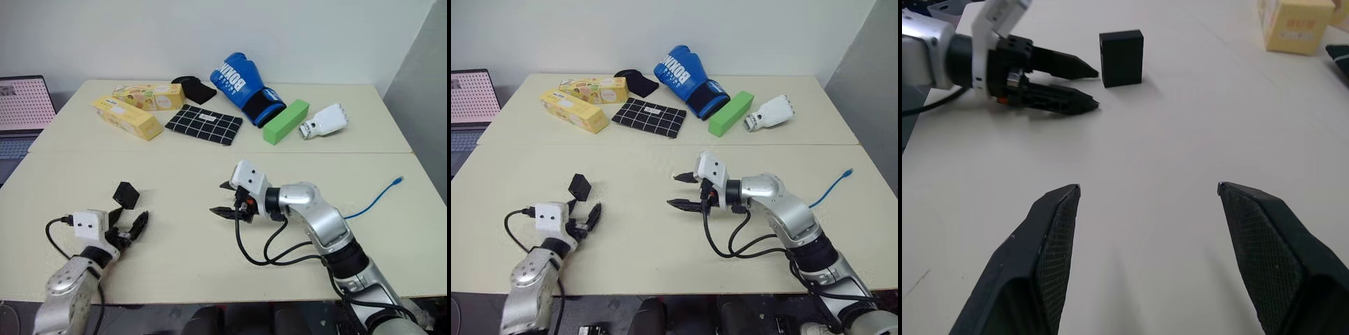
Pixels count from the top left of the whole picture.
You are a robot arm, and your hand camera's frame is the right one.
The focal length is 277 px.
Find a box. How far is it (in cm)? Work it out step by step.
Position in the image: (1122, 58)
Edge pixels: (1121, 31), (1124, 84)
Span in pixels = √((1124 - 1121)² + (84 - 31)²) = 53 px
Actual span ≈ 5.8 cm
Depth = focal length × actual span / span in pixels = 277 × 5.8 / 53 = 30.3 cm
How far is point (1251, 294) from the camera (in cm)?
7.8
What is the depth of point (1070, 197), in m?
0.088
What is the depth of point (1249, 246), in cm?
7.9
